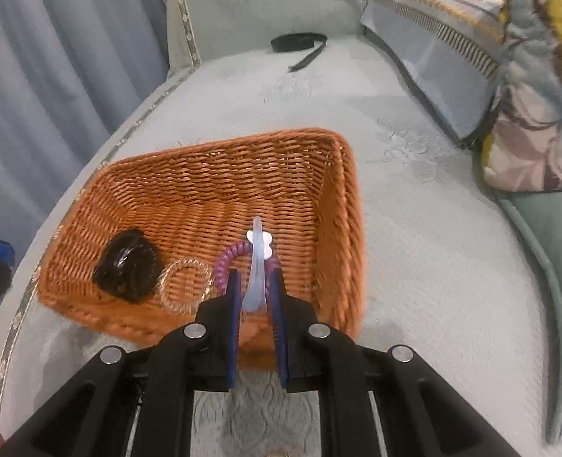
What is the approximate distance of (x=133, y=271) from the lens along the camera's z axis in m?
0.20

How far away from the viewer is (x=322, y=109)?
0.39 metres

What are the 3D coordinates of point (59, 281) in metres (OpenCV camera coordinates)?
(-0.217, 0.057, 0.201)

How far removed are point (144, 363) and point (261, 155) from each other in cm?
20.9

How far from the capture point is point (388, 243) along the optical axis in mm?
225

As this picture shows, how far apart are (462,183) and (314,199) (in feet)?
0.59

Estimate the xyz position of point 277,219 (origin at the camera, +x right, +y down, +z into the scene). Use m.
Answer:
(-0.004, -0.008, 0.246)

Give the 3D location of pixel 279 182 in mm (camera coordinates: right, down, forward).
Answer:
(-1, -43, 256)

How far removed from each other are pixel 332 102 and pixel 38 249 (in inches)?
22.28

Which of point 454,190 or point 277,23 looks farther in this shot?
point 277,23

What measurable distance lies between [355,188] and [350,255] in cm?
5.3

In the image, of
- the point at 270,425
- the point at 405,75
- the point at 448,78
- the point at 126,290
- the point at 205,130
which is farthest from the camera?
the point at 405,75

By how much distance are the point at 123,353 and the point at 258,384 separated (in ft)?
0.43

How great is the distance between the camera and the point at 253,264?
7.79 inches

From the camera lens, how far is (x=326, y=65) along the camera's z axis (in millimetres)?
534

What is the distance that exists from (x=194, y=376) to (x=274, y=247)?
16.2cm

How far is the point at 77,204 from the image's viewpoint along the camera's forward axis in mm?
246

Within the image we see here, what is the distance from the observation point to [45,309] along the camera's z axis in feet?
0.78

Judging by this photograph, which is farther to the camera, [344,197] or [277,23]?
[277,23]

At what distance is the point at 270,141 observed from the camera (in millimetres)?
236

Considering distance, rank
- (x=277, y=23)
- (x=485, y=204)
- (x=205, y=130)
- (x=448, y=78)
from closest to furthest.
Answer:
(x=485, y=204) < (x=448, y=78) < (x=205, y=130) < (x=277, y=23)

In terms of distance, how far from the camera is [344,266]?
5.75 inches

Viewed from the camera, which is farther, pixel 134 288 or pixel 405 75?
pixel 405 75
